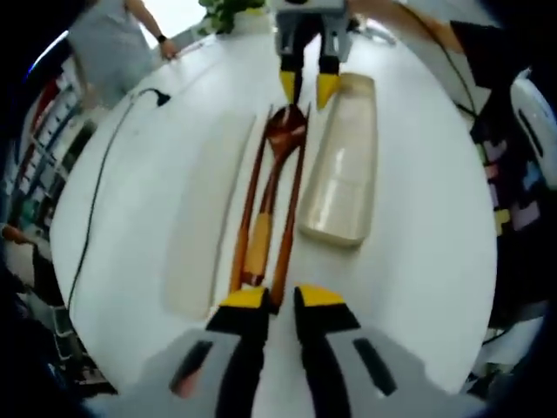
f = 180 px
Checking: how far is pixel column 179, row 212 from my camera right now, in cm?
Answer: Estimated at 16.0 cm.
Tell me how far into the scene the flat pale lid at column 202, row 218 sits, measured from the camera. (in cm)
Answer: The flat pale lid at column 202, row 218 sits about 15.4 cm away.
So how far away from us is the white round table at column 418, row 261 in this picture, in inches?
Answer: Roughly 4.5 in.
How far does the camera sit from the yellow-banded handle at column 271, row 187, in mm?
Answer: I'd say 152 mm.
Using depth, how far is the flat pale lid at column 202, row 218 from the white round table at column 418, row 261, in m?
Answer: About 0.191 m.
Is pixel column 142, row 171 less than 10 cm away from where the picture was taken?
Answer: no
